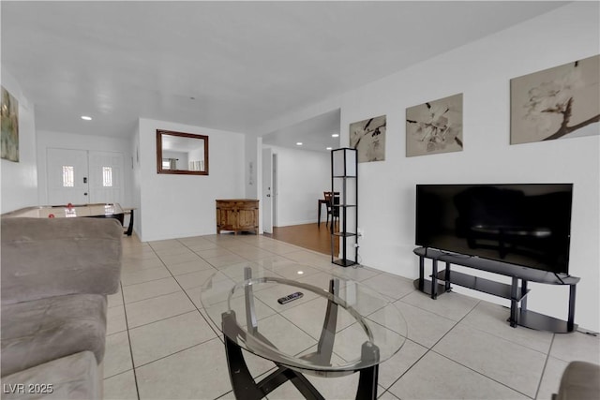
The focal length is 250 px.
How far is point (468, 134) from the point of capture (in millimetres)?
2387

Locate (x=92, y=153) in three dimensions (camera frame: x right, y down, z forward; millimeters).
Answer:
(-5081, -1147, 6164)

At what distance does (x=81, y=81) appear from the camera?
123 inches

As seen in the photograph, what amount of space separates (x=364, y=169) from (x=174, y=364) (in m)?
2.81

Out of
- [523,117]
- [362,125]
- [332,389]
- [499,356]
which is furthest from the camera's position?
[362,125]

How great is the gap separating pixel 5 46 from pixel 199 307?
3.00m

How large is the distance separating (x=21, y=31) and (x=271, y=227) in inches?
186

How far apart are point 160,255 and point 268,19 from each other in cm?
354

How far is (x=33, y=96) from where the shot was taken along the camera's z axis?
3.61m

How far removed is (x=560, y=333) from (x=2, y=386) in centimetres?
295

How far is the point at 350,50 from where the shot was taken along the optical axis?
2.49m

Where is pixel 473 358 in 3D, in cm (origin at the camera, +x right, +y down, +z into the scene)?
(108, 99, 157)

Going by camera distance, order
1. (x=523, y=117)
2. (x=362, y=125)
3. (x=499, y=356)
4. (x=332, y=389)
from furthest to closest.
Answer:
(x=362, y=125)
(x=523, y=117)
(x=499, y=356)
(x=332, y=389)

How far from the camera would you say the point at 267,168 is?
588cm

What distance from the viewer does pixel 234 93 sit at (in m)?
3.57

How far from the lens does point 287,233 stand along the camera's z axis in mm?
5934

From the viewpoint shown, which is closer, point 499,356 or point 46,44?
point 499,356

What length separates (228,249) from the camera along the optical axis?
4.32 m

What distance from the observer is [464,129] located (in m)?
2.41

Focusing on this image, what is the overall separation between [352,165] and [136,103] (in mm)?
3479

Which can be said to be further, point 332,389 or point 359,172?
point 359,172

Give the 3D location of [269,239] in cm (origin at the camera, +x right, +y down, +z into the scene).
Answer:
(-64, 82, 526)

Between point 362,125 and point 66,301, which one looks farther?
point 362,125
